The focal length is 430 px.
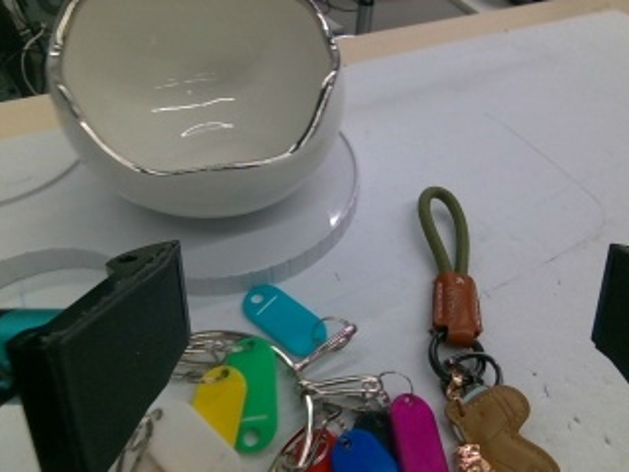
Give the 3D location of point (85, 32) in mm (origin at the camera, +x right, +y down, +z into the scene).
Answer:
(-106, -95, 206)

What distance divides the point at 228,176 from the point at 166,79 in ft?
0.340

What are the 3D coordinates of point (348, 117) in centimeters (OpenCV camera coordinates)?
(2.7, -9.1, 32.7)

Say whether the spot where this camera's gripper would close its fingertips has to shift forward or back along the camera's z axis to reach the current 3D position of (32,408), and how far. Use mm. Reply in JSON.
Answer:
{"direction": "back", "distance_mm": 55}

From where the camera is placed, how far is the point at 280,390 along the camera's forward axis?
0.190 metres

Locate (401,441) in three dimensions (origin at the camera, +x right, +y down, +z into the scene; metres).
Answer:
(0.036, 0.084, 0.171)

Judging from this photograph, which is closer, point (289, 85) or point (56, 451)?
point (56, 451)

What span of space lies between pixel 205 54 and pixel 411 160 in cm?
14.8

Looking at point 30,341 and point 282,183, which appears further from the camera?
point 282,183

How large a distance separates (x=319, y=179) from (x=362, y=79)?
0.486ft

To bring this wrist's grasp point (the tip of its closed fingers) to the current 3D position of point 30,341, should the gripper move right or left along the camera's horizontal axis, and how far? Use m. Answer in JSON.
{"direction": "left", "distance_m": 0.055}

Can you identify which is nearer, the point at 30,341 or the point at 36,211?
the point at 30,341

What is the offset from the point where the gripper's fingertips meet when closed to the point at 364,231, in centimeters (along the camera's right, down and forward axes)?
(1.2, -1.0, 14.1)

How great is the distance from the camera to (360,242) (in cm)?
24.8

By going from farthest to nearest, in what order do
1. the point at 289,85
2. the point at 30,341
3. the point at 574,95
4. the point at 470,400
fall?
the point at 574,95, the point at 289,85, the point at 470,400, the point at 30,341

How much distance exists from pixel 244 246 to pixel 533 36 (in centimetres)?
40.9

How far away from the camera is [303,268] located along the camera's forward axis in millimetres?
233

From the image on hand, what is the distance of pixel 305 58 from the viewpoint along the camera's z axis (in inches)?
8.91

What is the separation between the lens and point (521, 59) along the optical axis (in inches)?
15.85

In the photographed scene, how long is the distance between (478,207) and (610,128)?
16.9 centimetres

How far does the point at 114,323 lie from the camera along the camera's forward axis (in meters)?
0.068

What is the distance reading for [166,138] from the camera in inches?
9.86

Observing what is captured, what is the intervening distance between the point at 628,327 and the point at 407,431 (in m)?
0.117

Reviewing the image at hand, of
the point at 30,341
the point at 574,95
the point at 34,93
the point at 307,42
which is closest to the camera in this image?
the point at 30,341

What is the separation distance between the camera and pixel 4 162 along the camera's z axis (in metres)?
0.277

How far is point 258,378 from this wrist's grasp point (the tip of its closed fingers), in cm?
10.2

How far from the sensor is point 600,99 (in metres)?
0.364
